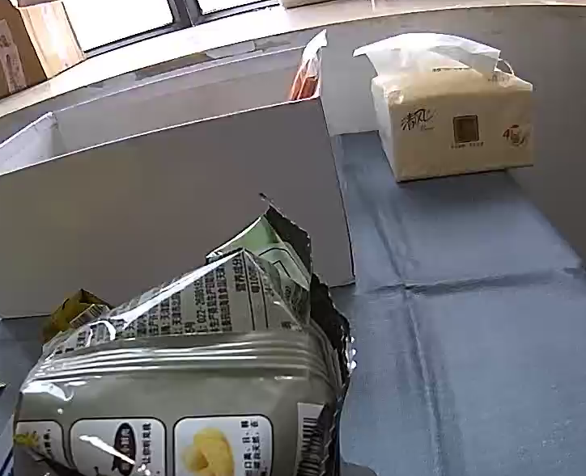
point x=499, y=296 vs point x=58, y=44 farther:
point x=58, y=44
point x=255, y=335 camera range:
3.9 inches
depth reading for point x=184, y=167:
11.0 inches
